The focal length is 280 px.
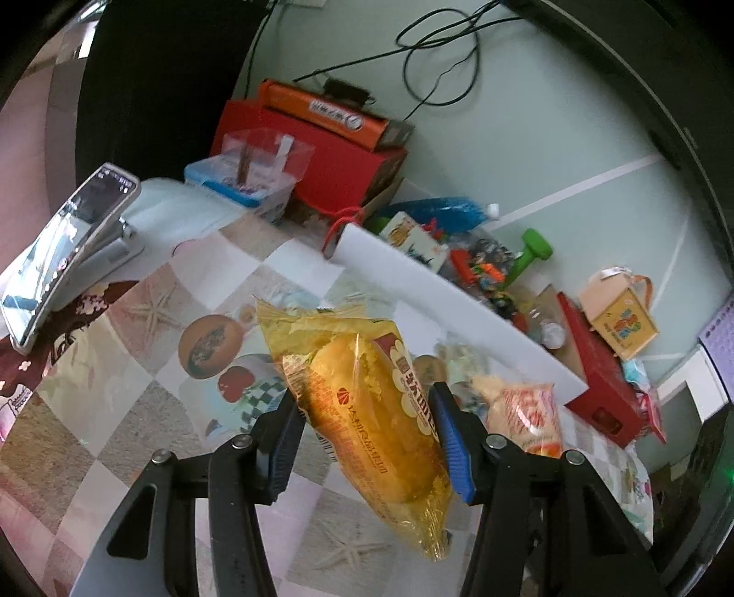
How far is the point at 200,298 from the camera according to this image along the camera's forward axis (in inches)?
7.44

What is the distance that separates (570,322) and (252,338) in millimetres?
575

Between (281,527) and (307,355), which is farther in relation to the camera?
(281,527)

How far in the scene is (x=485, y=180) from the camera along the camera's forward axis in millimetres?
486

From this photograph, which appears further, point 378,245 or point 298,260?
point 378,245

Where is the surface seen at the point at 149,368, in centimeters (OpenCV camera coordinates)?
(-13.8, 3.3, 13.9)

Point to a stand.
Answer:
(114, 251)

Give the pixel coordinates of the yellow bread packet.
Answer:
[367, 409]

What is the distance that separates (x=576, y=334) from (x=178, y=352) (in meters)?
0.60

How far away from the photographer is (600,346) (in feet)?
1.52

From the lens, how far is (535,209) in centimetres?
48.0

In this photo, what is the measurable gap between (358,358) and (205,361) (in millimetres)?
130

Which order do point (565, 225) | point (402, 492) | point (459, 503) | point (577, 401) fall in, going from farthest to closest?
point (565, 225)
point (577, 401)
point (459, 503)
point (402, 492)

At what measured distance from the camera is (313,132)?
1.145 ft

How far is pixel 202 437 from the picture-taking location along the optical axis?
0.14 meters

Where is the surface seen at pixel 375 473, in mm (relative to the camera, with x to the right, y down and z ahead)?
(3, 54, 86)

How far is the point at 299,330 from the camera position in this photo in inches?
3.78

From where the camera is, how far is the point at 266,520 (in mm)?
121

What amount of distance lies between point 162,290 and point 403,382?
0.592ft
